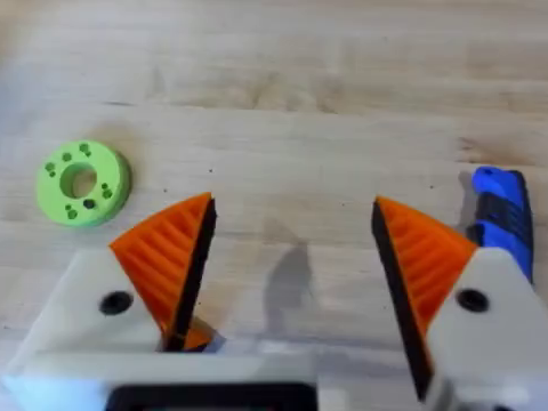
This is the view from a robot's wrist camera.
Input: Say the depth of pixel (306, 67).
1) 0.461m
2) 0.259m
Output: 1
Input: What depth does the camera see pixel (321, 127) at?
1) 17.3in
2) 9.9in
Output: 1
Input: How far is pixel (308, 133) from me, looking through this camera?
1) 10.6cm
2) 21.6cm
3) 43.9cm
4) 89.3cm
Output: 3
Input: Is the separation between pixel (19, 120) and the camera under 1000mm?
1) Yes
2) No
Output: 1
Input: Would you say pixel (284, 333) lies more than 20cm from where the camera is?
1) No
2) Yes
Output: 2
